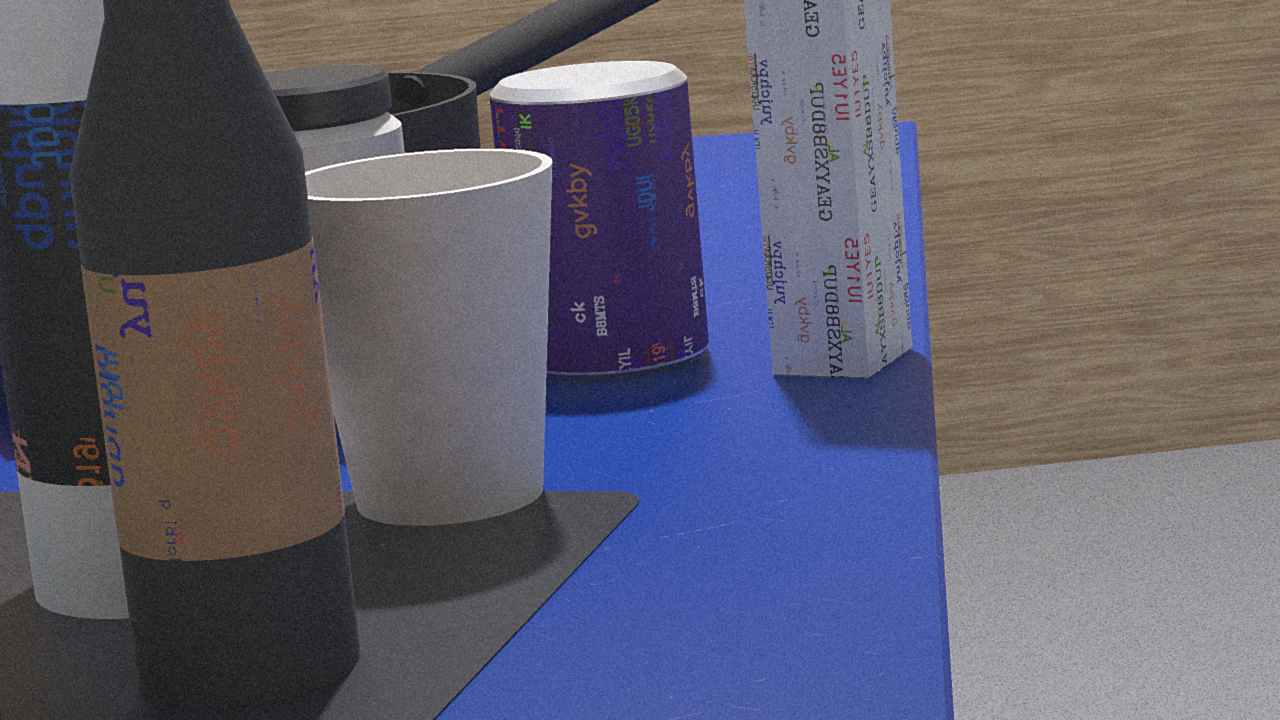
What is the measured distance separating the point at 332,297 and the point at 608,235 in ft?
0.604

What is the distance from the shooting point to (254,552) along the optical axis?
713 mm

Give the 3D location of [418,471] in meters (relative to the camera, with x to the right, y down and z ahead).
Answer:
(-0.068, 0.034, 0.860)

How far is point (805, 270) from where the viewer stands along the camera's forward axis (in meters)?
1.000

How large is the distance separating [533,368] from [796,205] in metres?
0.165

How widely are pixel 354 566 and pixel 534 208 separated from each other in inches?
4.82

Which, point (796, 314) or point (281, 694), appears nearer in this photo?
point (281, 694)

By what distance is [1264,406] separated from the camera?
12.012 ft

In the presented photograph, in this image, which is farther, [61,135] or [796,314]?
[796,314]

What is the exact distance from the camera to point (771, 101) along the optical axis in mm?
990

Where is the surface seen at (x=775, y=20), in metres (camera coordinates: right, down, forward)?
(0.048, -0.120, 0.981)

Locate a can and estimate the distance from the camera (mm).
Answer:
[614,214], 1012 mm

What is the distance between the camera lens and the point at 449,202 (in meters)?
0.831

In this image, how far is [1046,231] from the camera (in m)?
3.581

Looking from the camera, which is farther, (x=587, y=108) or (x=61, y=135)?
(x=587, y=108)

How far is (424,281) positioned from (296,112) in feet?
0.488

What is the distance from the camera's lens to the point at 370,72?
0.987 meters

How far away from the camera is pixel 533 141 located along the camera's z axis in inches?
39.81
